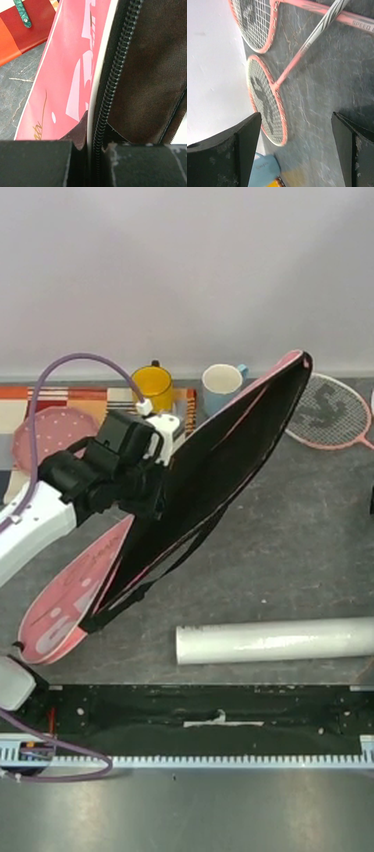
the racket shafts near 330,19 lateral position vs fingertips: Right by 1 inch
